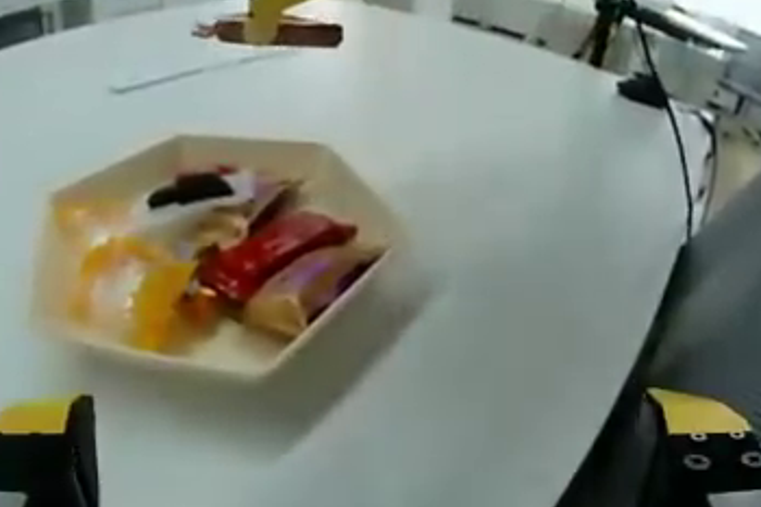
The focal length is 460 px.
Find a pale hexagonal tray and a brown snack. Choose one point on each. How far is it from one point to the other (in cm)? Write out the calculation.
Pale hexagonal tray: at (242, 355), depth ≈ 19.5 cm
Brown snack: at (298, 292), depth ≈ 20.5 cm
Gap in the image plane ≈ 3.8 cm
Depth gap = 20.5 - 19.5 = 1.0 cm
Straight-line distance = √(gap in the image plane² + depth gap²) = √(3.8² + 1.0²) = 3.9 cm
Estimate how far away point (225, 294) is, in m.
0.212
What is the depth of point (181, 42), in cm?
71.2
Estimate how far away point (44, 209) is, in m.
0.229
